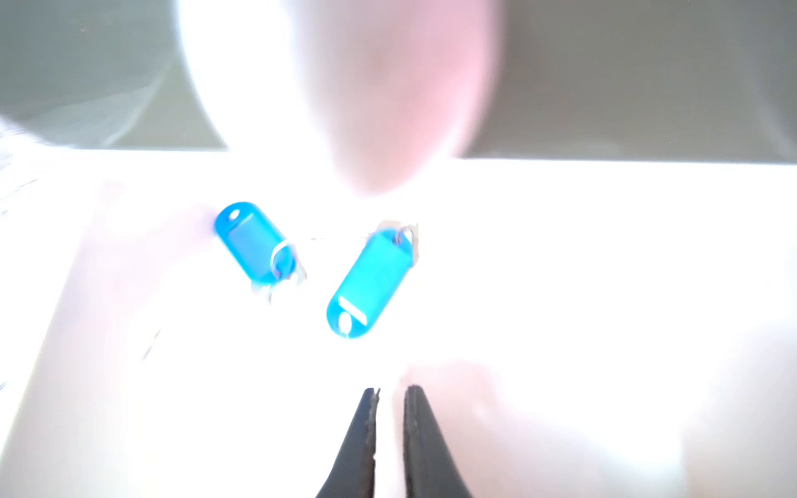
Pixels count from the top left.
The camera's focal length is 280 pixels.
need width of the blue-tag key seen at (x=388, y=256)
Around 2.4cm
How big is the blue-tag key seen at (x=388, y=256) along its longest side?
Around 5.7cm
